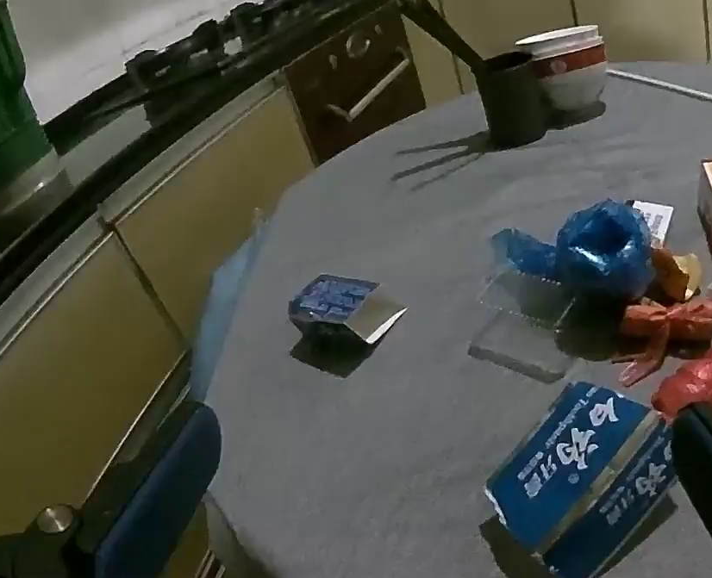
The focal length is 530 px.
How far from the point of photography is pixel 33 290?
1.581ft

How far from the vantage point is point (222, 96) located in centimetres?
71.4

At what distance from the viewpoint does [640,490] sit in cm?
21.3

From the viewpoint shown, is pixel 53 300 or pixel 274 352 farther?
pixel 53 300

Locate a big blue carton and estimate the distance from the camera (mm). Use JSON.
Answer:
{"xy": [578, 481], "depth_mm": 220}

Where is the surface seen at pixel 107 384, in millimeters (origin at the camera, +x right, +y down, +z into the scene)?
(-289, 112, 557)

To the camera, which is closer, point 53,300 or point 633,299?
point 633,299

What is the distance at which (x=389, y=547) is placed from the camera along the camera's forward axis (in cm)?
28.1

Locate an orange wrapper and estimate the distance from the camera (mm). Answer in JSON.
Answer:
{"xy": [669, 322], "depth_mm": 300}

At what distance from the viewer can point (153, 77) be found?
927 mm

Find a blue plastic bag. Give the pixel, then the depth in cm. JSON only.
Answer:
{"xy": [604, 249], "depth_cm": 31.8}

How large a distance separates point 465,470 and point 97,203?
0.480 m

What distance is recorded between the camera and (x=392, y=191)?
2.027 feet

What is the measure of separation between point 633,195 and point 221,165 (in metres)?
0.541

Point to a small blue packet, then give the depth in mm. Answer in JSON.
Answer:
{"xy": [341, 305], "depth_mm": 406}

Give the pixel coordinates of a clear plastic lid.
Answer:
(522, 326)

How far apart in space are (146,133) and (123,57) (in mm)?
768

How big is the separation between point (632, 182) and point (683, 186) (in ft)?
0.180

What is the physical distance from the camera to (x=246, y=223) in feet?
2.538

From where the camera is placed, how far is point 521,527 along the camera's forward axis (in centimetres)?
22.9

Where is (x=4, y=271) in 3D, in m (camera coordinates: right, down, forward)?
(-0.351, -0.010, 0.441)

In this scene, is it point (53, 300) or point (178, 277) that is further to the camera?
point (178, 277)
